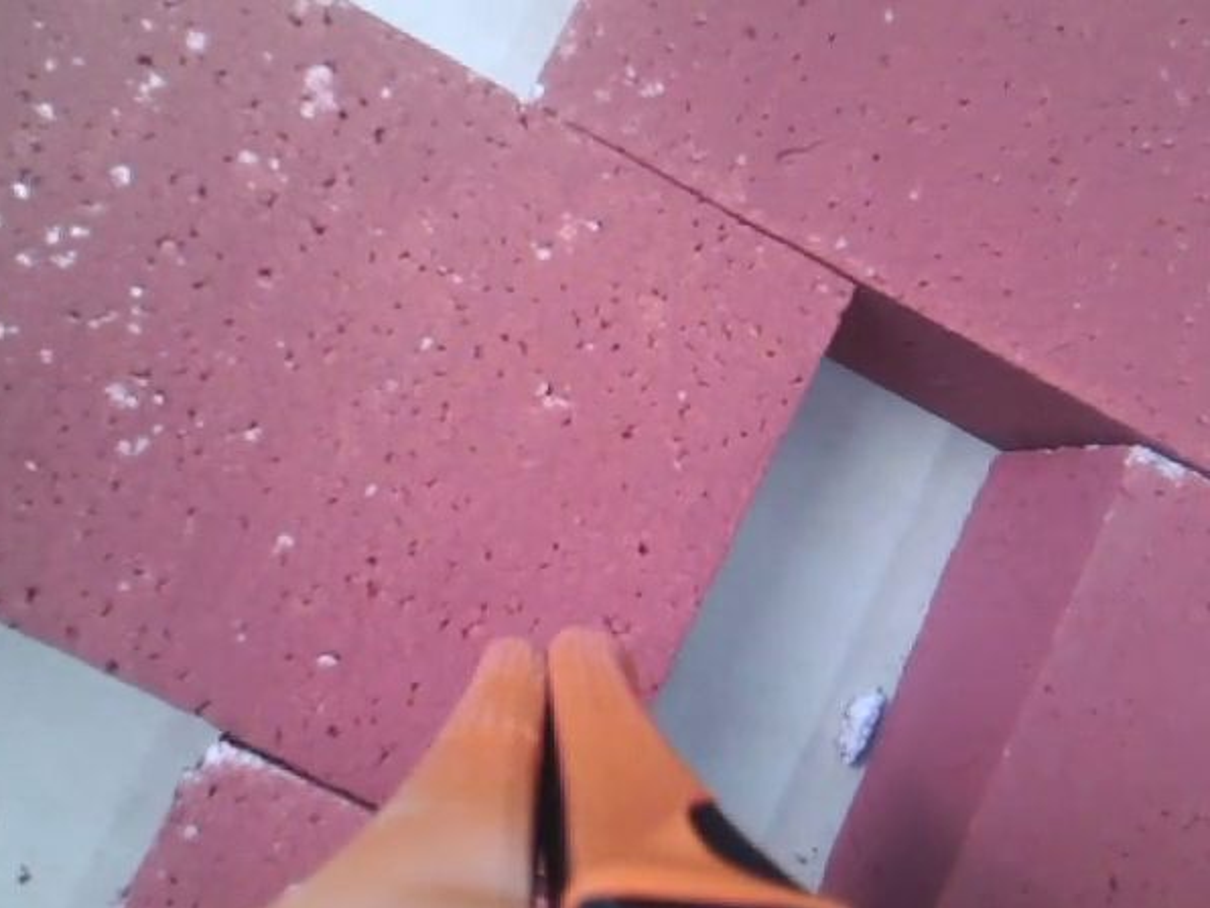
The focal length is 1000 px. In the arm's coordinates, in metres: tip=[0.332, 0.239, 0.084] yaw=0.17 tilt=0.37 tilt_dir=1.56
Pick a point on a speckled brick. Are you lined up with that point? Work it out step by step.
Speckled brick: pixel (331, 374)
Going straight down, the gripper lands at: (527, 635)
Error right in the picture ~ -0.034 m
Error up in the picture ~ 0.043 m
Picture right, in the arm's axes = (cos(yaw), sin(yaw)) = (cos(0.17), sin(0.17)) = (0.986, 0.169)
Picture up, in the arm's axes = (-sin(yaw), cos(yaw)) = (-0.169, 0.986)
Move = error right * picture right + error up * picture up = -0.034 * (0.986, 0.169) + 0.043 * (-0.169, 0.986) = (-0.041, 0.037) m
New position = tip + move = (0.332, 0.239) + (-0.041, 0.037) = (0.291, 0.276) m
Length of the move = sqrt((-0.041)**2 + 0.037**2) = 0.055 m
Lined up (within 0.02 m)? 0.055 >= 0.02, so no
